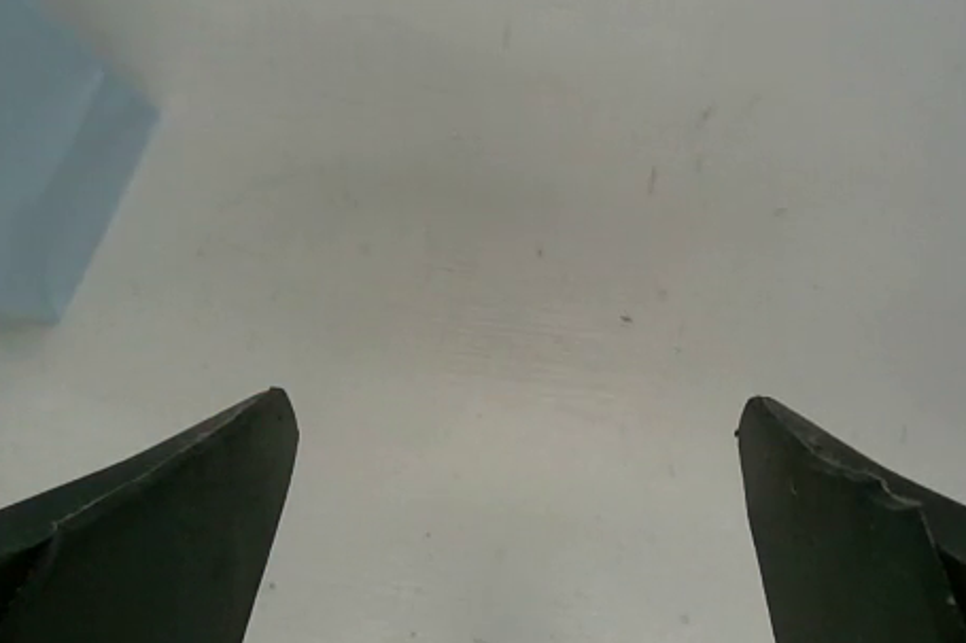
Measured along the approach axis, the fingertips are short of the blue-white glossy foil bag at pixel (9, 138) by seventeen centimetres.
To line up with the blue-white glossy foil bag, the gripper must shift left.
